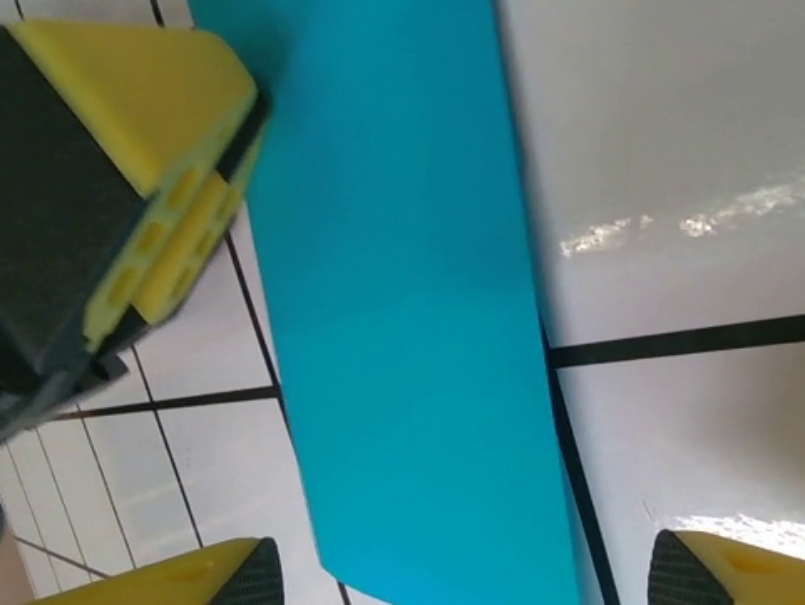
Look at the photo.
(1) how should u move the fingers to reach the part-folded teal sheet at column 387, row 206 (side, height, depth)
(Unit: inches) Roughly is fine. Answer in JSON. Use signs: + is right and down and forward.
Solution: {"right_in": -1, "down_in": -1, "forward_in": 3}
